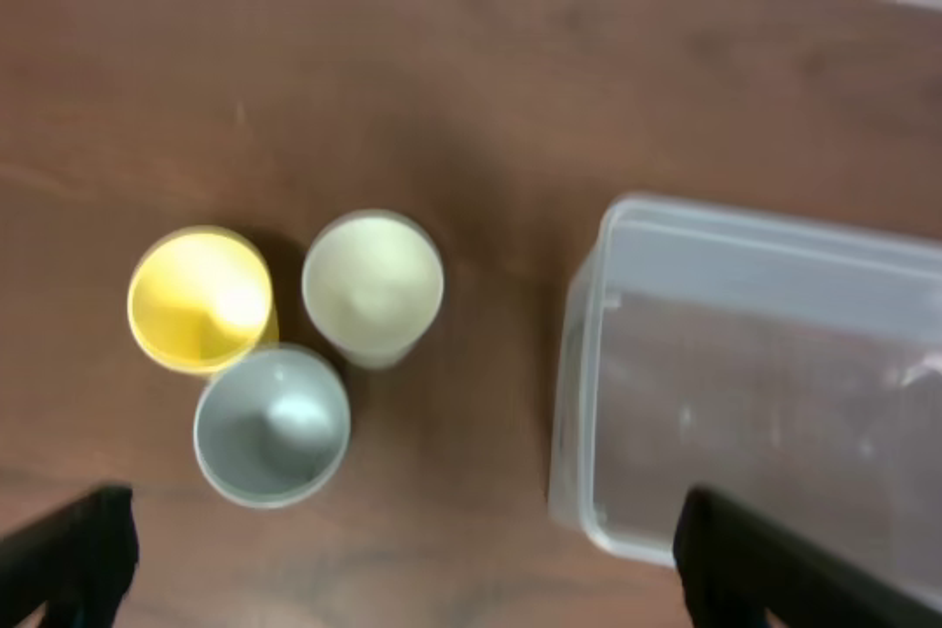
- Would the yellow cup seen at (203, 320) survive a crop that discards the right half of the image?
- Yes.
- As seen from the camera, a string stretched from the gripper to the yellow cup seen at (203, 320) would run in which direction, right or left?
- Left.
